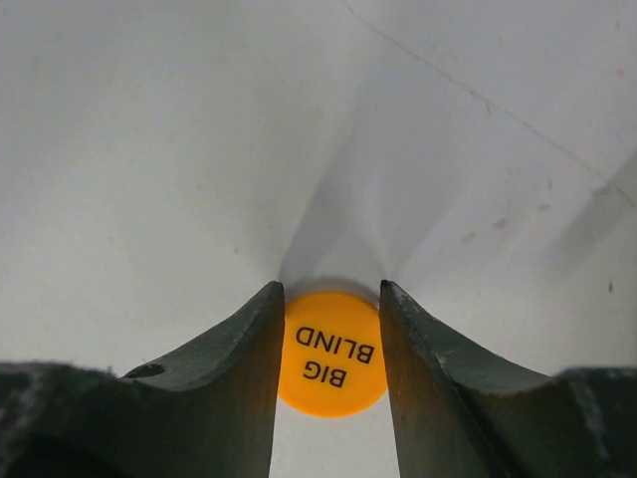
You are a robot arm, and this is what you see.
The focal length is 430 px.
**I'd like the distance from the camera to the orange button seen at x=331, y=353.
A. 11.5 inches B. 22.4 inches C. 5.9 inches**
C.

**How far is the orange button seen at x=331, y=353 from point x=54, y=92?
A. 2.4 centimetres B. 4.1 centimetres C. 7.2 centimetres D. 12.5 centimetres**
D.

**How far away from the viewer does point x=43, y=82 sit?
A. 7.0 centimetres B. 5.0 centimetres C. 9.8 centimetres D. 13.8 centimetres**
D.

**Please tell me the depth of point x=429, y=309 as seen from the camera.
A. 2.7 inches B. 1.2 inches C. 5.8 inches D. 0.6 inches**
C.

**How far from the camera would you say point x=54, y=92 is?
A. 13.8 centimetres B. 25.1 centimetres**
A.

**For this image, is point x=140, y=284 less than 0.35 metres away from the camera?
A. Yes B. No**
A.

